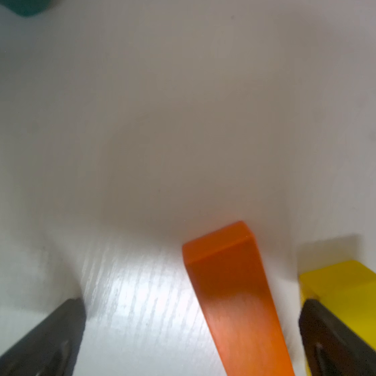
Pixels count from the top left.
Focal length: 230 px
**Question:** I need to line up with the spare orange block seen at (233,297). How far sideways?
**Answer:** right by 0.6 inches

